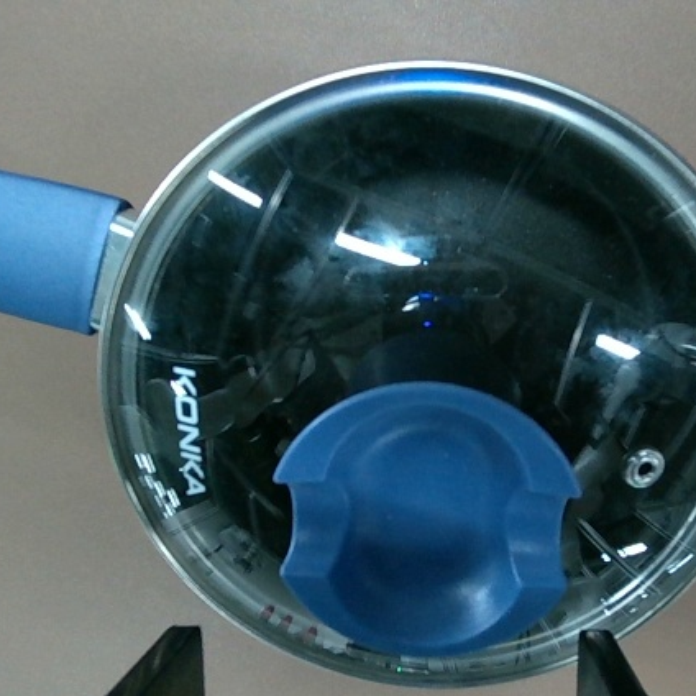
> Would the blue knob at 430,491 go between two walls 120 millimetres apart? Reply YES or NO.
YES.
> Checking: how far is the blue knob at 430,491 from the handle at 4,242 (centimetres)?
12.4
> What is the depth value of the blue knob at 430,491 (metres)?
0.124
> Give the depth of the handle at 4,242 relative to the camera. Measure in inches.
6.1
